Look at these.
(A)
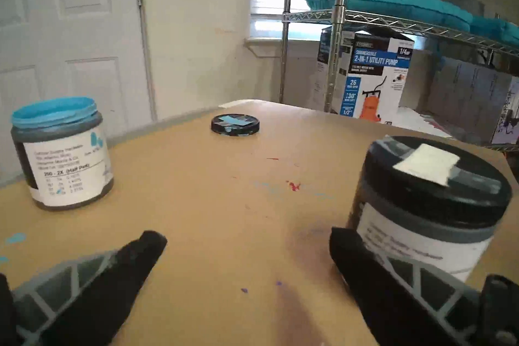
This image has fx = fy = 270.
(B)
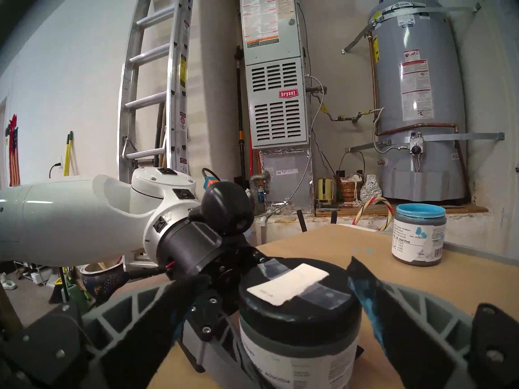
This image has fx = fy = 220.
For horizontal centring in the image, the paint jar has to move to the left.
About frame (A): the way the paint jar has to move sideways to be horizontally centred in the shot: right.
